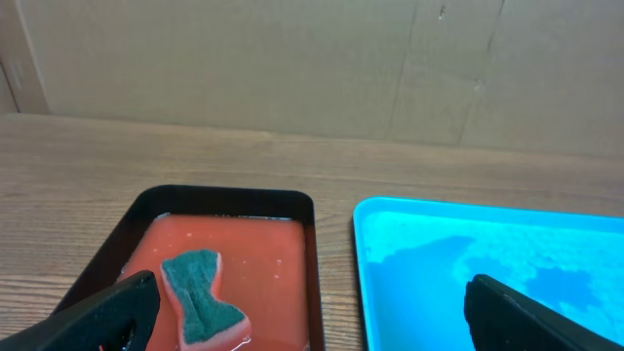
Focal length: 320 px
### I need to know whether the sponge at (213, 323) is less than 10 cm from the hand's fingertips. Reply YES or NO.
NO

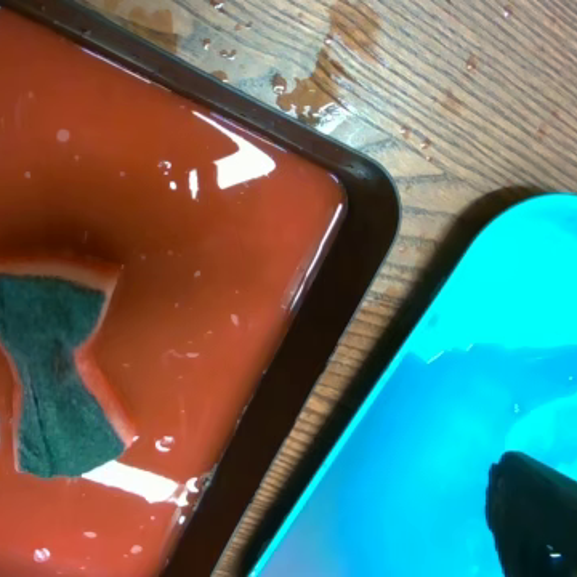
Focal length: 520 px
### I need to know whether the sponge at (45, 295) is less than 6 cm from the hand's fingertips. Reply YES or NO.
NO

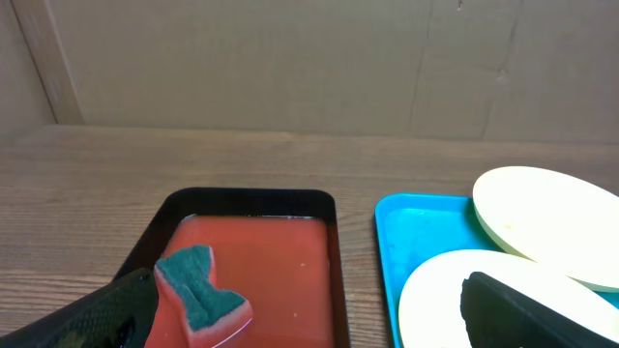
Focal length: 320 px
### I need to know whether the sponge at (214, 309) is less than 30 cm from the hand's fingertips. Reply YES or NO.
YES

